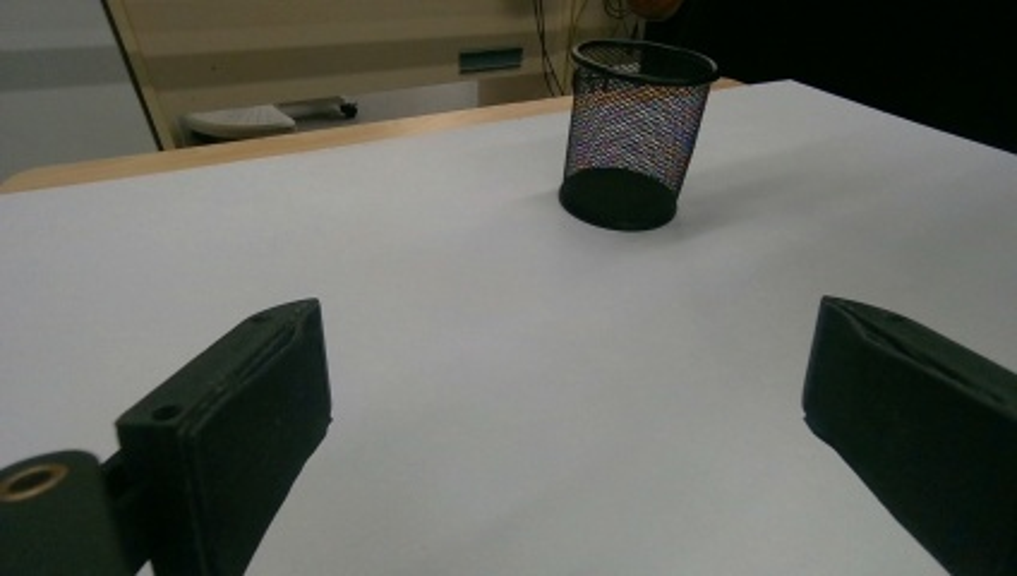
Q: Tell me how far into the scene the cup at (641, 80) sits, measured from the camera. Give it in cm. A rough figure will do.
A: Maybe 28 centimetres.
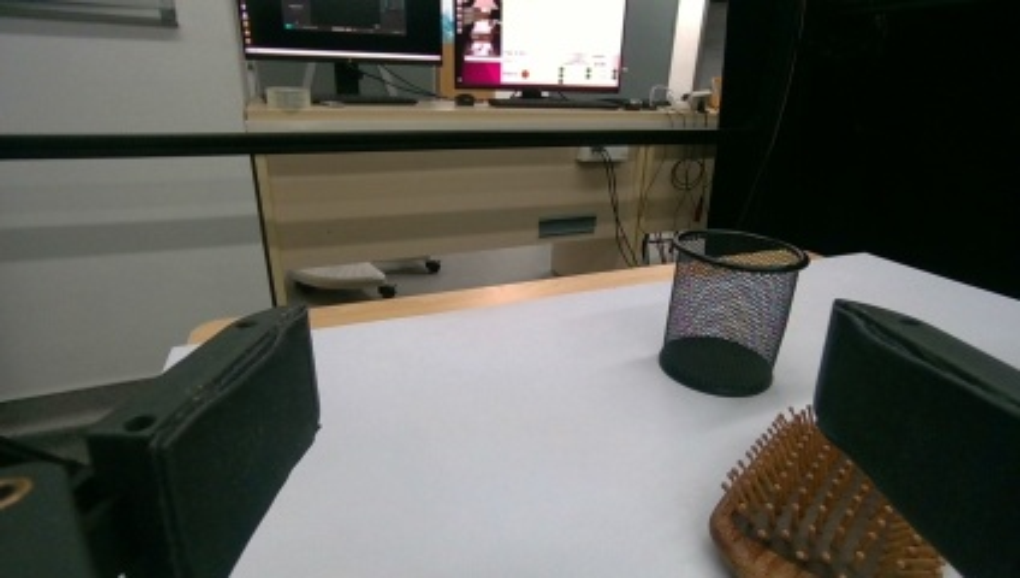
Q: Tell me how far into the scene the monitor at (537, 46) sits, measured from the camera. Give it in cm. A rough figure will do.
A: Maybe 179 centimetres.
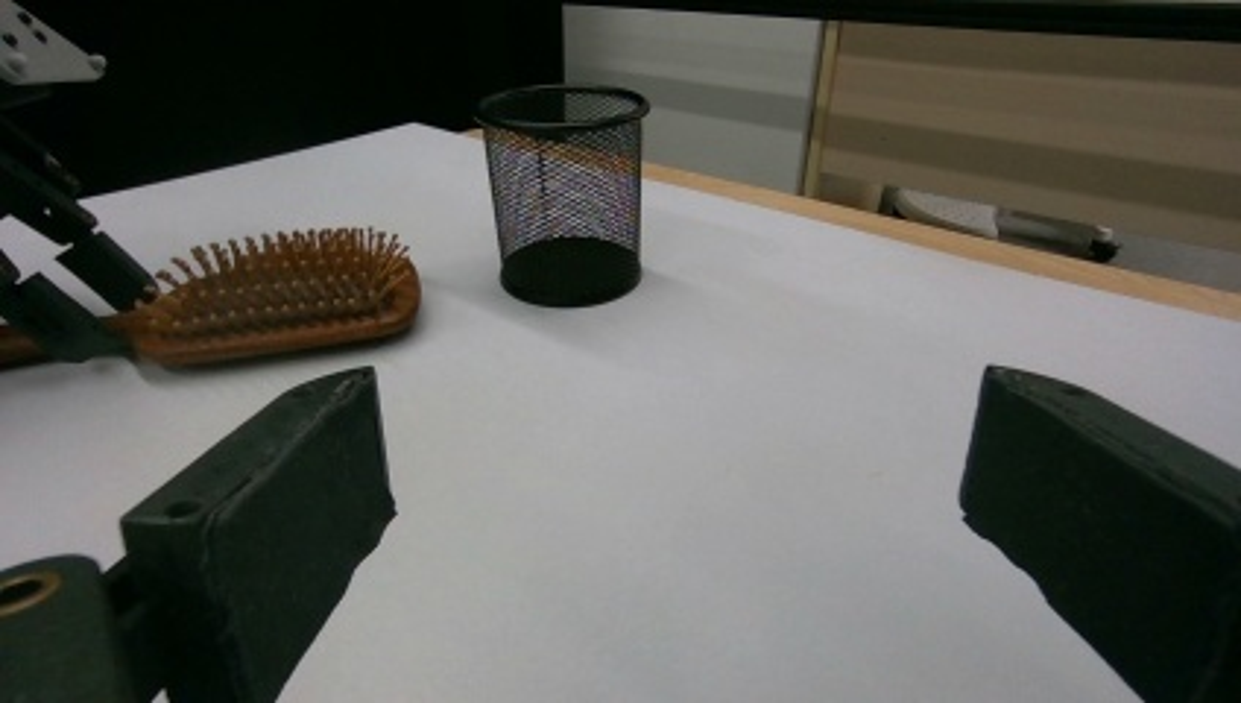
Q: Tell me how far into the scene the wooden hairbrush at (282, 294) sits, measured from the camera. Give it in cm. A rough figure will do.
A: Maybe 31 centimetres.
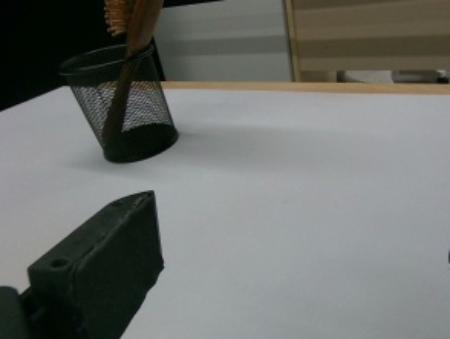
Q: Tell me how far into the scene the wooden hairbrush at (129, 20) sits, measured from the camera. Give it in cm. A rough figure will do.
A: Maybe 28 centimetres.
